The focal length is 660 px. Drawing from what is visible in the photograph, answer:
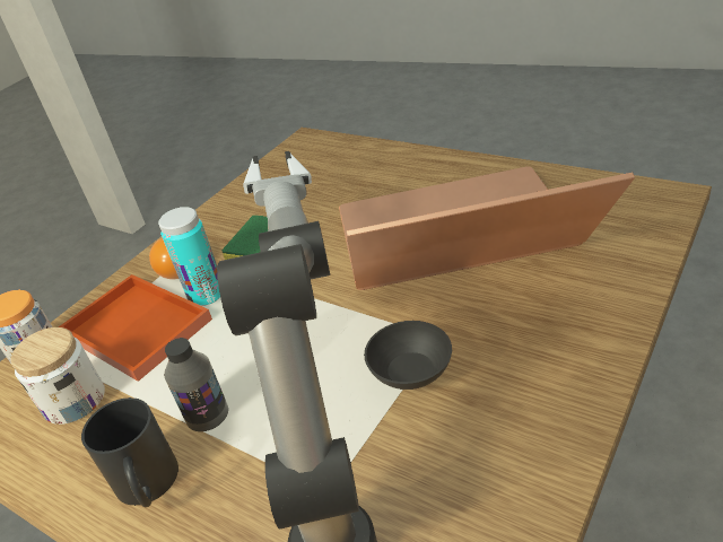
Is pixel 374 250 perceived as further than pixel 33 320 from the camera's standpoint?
No

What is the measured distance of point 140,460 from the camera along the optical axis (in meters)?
0.73

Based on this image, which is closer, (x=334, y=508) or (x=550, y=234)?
(x=334, y=508)

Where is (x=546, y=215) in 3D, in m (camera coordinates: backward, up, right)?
(-0.870, 0.073, 0.242)

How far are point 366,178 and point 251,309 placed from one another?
0.76m

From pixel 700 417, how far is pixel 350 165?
102.9 centimetres

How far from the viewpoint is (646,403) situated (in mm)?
1631

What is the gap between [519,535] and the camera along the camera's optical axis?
2.201ft

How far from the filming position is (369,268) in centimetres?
92.9

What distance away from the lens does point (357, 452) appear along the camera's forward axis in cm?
78.0

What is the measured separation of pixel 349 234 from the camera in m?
0.80

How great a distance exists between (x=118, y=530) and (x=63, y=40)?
76.28 inches

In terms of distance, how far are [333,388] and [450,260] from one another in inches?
10.19

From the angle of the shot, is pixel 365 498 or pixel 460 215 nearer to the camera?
pixel 365 498

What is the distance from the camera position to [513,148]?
8.913 feet

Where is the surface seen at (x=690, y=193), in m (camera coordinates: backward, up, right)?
(-1.086, 0.127, 0.539)

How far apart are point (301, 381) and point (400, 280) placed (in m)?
0.46

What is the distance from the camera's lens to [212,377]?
0.82 metres

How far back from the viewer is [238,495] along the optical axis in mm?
759

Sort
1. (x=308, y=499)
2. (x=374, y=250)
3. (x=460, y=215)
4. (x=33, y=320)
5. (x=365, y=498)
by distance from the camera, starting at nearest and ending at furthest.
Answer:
1. (x=308, y=499)
2. (x=365, y=498)
3. (x=460, y=215)
4. (x=374, y=250)
5. (x=33, y=320)

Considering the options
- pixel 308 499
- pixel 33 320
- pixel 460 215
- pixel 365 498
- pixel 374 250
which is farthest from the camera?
pixel 33 320

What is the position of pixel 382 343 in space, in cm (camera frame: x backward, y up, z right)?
(-88.4, -9.7, 2.8)

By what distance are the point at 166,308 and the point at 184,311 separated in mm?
34
